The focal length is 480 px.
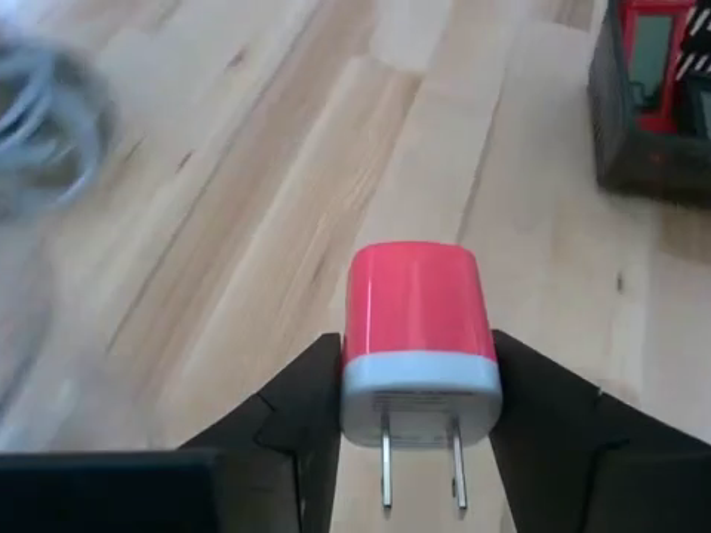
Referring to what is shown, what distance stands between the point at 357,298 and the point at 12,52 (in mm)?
221

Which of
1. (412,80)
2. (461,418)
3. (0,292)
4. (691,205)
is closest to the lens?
(461,418)

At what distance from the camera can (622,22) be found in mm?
240

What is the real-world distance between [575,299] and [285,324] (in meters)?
0.134

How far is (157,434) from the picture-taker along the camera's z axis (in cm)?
18.8

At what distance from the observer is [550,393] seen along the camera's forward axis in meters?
0.073

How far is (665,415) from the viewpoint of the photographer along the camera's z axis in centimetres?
19.5

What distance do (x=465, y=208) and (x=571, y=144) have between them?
0.264 feet

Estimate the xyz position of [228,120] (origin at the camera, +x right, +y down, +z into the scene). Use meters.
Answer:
(-0.070, -0.081, 0.268)

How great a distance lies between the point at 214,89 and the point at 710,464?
0.951ft

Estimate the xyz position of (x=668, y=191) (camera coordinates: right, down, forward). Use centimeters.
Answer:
(16.3, -3.9, 24.1)

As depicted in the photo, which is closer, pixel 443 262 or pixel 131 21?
pixel 443 262

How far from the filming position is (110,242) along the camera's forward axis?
9.00 inches

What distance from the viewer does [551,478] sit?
0.228ft

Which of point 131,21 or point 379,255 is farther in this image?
point 131,21

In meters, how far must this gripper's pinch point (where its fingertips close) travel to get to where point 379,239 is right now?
0.129

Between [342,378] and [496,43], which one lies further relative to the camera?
[496,43]

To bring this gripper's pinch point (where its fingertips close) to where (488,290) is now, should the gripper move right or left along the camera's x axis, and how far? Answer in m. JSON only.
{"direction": "right", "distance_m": 0.048}

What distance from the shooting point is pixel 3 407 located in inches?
7.51

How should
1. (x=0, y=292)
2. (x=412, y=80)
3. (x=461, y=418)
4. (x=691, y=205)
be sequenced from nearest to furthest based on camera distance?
(x=461, y=418), (x=0, y=292), (x=691, y=205), (x=412, y=80)

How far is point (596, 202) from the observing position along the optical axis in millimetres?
248

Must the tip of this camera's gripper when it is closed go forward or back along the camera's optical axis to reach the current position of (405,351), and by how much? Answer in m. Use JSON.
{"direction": "back", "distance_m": 0.019}

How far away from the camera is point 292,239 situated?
23.3 centimetres

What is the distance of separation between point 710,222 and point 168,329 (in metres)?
0.274

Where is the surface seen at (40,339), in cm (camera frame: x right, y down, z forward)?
(-13.2, 3.1, 20.5)

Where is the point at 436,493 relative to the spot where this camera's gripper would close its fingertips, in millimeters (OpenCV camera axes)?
(17, 67, 71)

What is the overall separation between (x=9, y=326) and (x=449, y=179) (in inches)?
8.43
